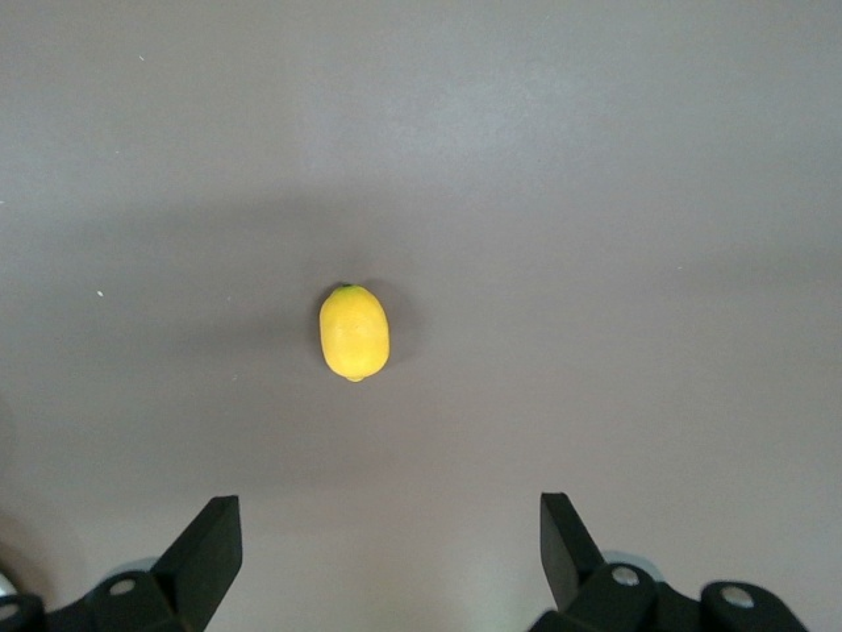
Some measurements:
What planar move lines the claw up with the lemon located at (351, 316), no forward motion?
(1) right 5.0 centimeters, then up 2.8 centimeters (2) right 5.0 centimeters, then down 2.8 centimeters (3) left 5.0 centimeters, then up 2.8 centimeters (4) left 5.0 centimeters, then down 2.8 centimeters
(3) left 5.0 centimeters, then up 2.8 centimeters
Compute the distance along the gripper's forward axis from the finger tips to the lemon located at (351, 316).
(1) 14.9 centimeters (2) 29.0 centimeters (3) 56.1 centimeters
(2) 29.0 centimeters
